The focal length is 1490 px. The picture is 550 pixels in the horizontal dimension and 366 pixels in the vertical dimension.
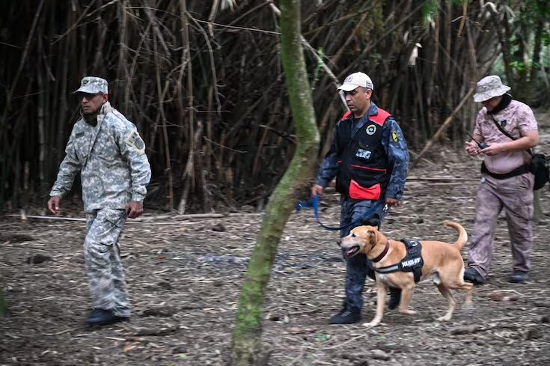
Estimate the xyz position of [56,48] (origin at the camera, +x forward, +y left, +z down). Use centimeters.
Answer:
(1466, 215, -132)

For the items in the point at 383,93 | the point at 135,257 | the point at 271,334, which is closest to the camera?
the point at 271,334

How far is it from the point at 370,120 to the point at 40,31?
5.97 metres

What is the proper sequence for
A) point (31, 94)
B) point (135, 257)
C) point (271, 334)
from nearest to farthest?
point (271, 334) → point (135, 257) → point (31, 94)

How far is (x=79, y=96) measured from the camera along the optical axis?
15.1 meters

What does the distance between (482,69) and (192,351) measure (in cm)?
1261

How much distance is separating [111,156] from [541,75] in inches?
783

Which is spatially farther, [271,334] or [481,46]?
[481,46]

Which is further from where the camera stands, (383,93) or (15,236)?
(383,93)

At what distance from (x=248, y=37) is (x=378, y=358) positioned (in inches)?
311

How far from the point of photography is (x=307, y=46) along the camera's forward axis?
13708 mm

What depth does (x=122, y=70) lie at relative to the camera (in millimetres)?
14058

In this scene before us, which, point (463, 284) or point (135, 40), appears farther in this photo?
point (135, 40)

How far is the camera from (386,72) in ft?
61.5

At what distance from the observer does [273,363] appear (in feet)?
26.2

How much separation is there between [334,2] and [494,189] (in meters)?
5.40

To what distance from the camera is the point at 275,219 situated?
298 inches

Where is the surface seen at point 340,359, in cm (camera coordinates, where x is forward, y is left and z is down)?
(817, -36, 97)

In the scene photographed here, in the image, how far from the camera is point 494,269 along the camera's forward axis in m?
12.2

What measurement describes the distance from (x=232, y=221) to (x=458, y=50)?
6.74 metres

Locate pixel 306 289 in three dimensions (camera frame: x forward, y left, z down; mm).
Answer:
(11165, -235, 795)

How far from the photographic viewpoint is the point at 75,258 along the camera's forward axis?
12420mm

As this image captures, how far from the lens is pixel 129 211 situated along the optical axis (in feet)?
30.0
